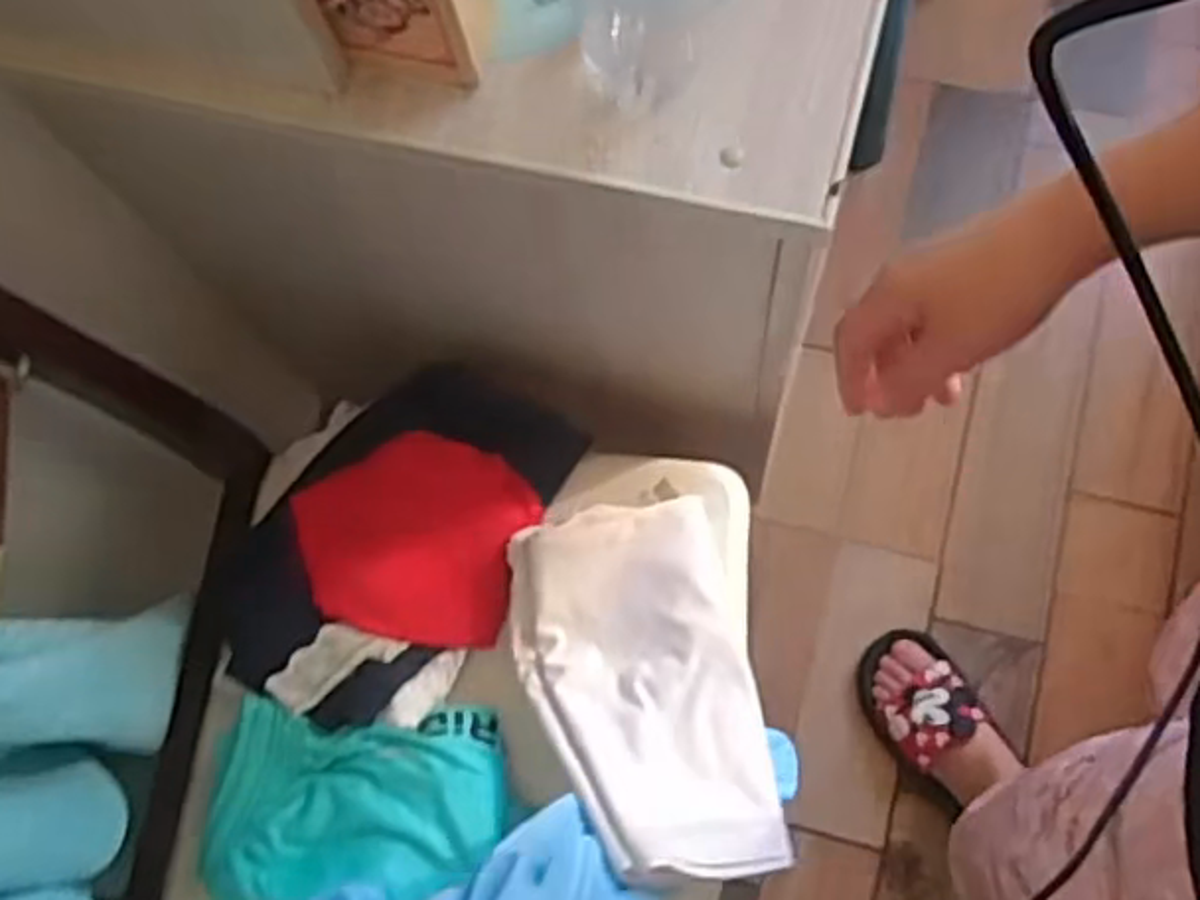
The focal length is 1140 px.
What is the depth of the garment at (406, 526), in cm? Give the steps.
Edges: (482, 377), (313, 724)
Actual size ≈ 28.6 cm
Apparent size = √((482 − 313)² + (724 − 377)²) = 386 px
Depth = focal length × actual size / apparent size = 1140 × 28.6 / 386 = 84.5 cm
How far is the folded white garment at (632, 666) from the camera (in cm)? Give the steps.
Edges: (594, 504), (685, 879)
Actual size ≈ 26.4 cm
Apparent size = √((685 − 594)² + (879 − 504)²) = 386 px
Depth = focal length × actual size / apparent size = 1140 × 26.4 / 386 = 78.0 cm
